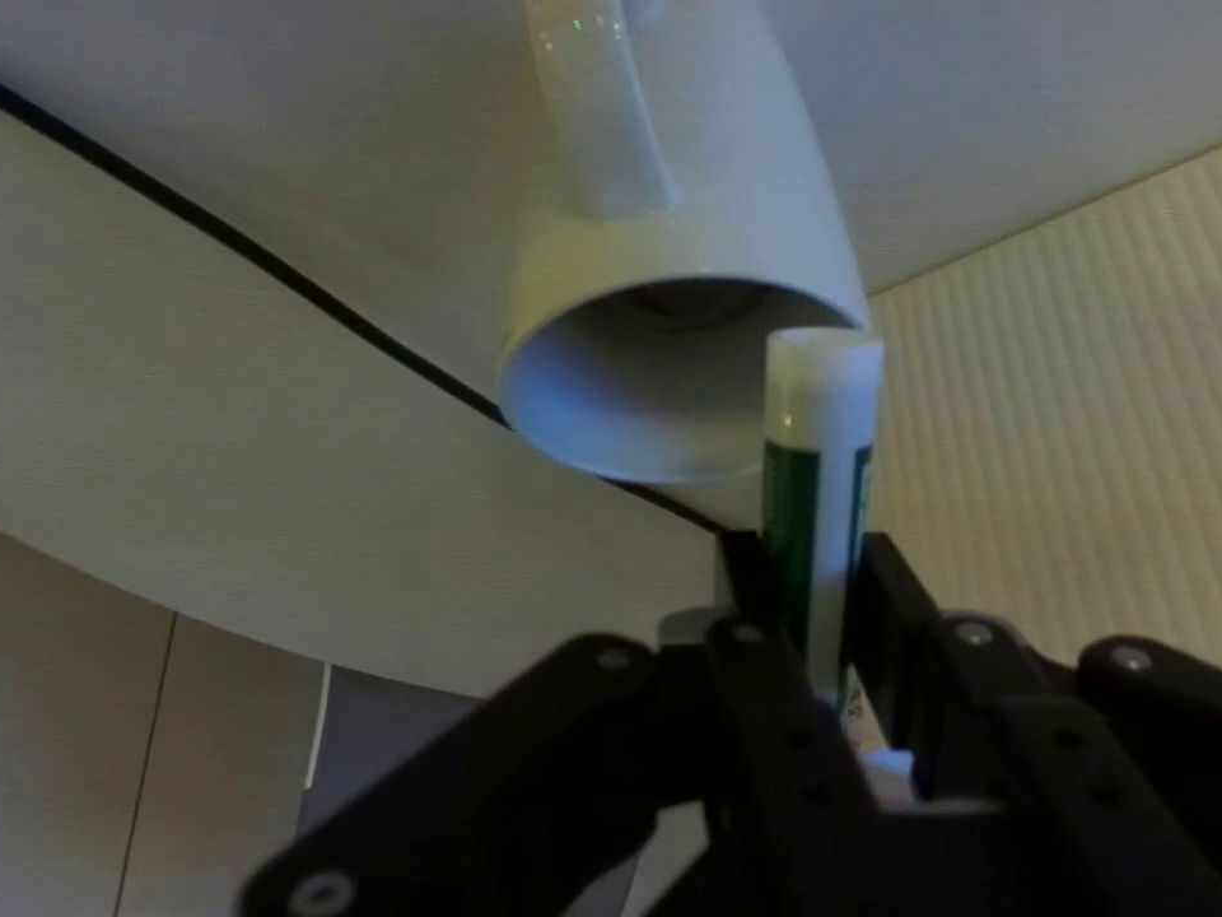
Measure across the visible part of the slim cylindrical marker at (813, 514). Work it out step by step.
Real span ~ 1.6 cm
Edge pixels: (764, 512), (863, 518)
Span in pixels = sqrt((863 - 764)**2 + (518 - 512)**2) = 99 px
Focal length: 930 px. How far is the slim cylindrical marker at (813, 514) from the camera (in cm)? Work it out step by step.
Depth = focal length * real span / span in pixels = 930 * 1.6 / 99 = 15.0 cm
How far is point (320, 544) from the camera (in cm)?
53.6
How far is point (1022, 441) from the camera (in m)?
0.280
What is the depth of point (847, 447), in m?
0.145
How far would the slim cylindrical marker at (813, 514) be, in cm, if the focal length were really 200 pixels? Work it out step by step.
Depth = focal length * real span / span in pixels = 200 * 1.6 / 99 = 3.2 cm
